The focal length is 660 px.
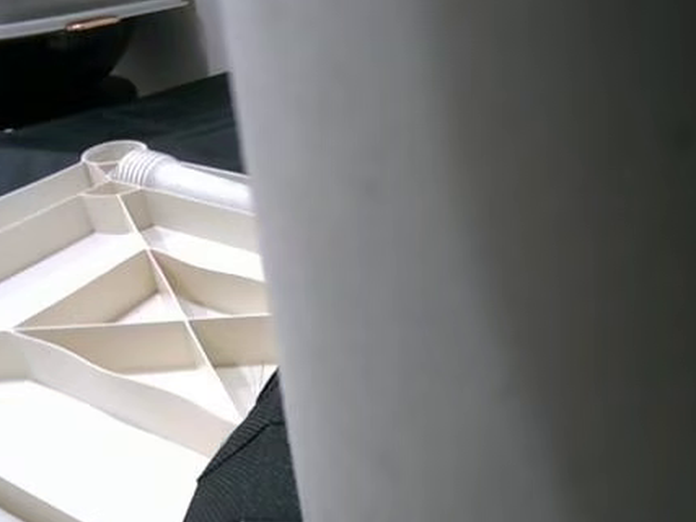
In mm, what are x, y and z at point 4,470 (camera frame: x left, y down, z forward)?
(133, 82, 273)

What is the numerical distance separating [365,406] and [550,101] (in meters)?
0.029

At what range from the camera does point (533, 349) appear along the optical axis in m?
0.048

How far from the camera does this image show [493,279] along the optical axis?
0.047 metres

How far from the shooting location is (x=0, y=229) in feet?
1.439

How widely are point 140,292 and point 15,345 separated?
0.078 meters

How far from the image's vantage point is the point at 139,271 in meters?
0.398

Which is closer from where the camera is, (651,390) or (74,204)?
(651,390)

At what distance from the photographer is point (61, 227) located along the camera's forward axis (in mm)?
453

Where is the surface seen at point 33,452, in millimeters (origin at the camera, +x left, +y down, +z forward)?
(127, 78, 284)

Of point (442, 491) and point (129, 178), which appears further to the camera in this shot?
point (129, 178)

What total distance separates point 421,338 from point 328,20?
2.4cm

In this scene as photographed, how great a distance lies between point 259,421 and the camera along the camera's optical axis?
0.077 m

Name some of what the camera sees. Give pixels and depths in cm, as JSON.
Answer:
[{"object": "ribbed underside", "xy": [59, 356], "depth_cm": 31.9}, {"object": "leg", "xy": [579, 258], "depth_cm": 4.4}]

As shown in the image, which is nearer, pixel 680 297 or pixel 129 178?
pixel 680 297

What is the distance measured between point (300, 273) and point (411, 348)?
0.011 metres

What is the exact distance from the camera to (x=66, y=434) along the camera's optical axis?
0.961 feet

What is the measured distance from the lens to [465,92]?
4.3 cm
